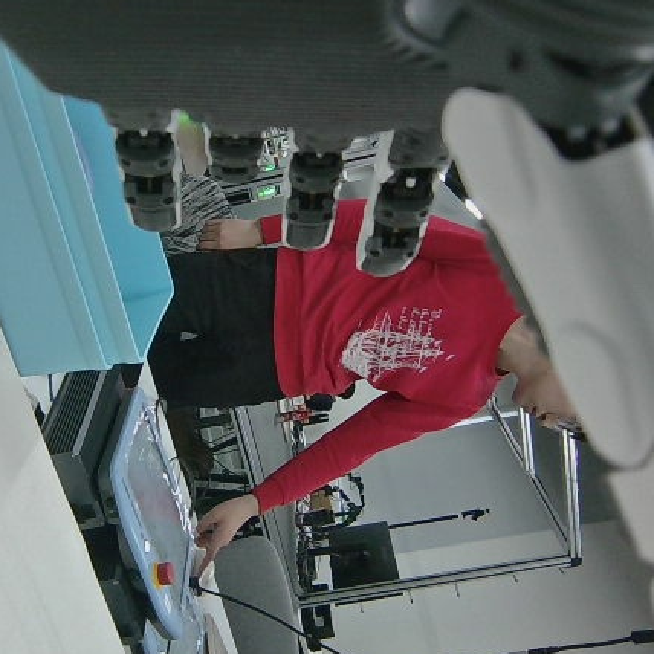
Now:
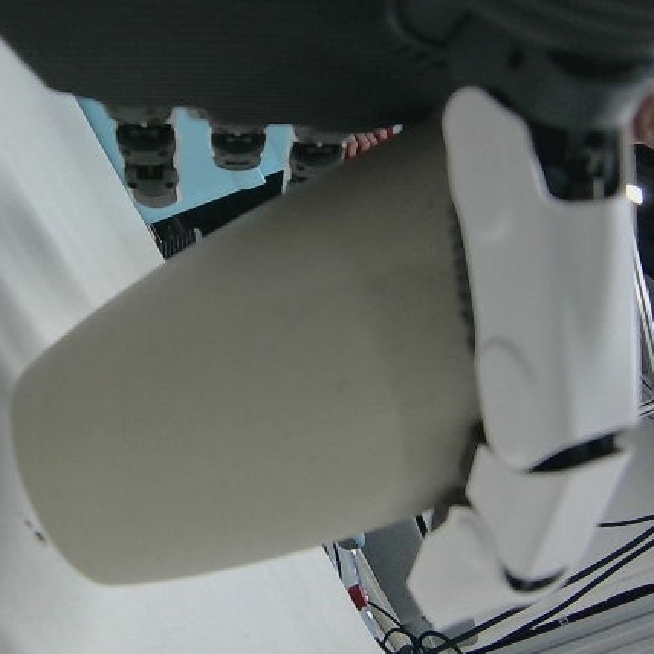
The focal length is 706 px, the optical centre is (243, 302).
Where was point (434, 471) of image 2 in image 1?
out of view
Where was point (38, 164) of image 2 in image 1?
out of view
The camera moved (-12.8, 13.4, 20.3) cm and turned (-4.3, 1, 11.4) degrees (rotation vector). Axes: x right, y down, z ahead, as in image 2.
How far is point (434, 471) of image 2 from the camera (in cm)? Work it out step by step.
In image 1: out of view, so can't triangulate
Depth by eye ≈ 10.6 cm
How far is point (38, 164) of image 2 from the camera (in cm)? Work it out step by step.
In image 1: out of view, so can't triangulate
Depth by eye ≈ 36.4 cm
